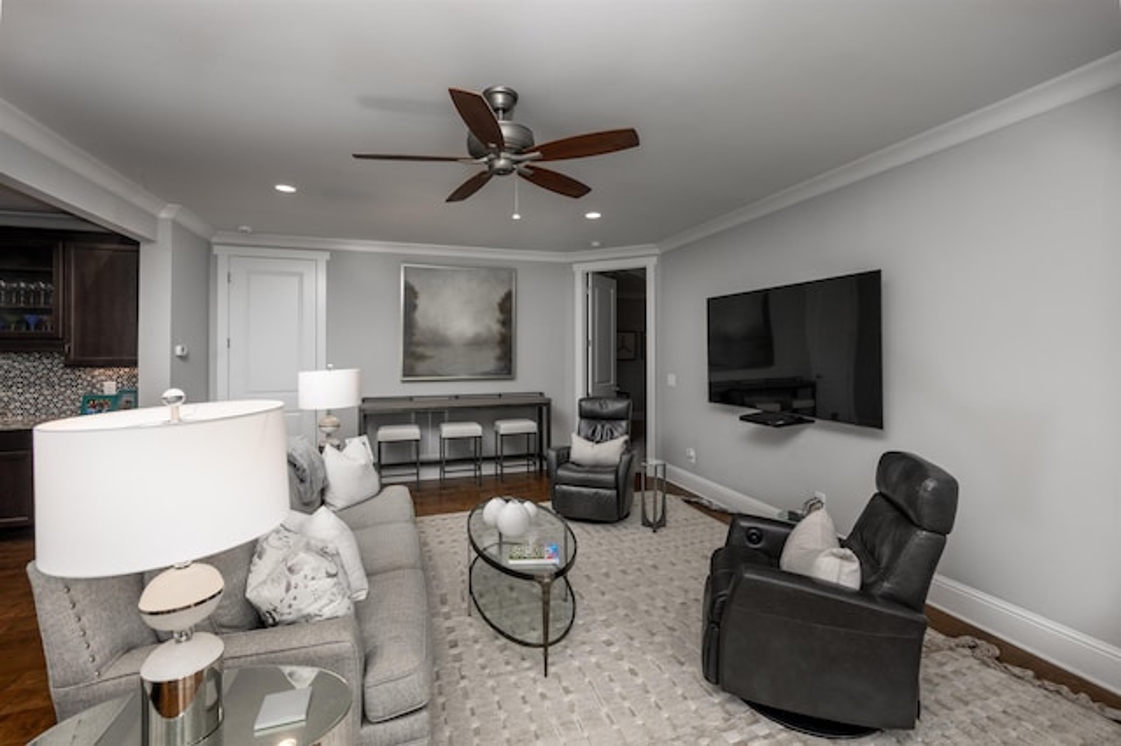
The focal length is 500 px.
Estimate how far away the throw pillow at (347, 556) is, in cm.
189.8
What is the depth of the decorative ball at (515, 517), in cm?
250.1
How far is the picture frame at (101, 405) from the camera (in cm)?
417.6
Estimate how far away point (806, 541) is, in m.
2.047
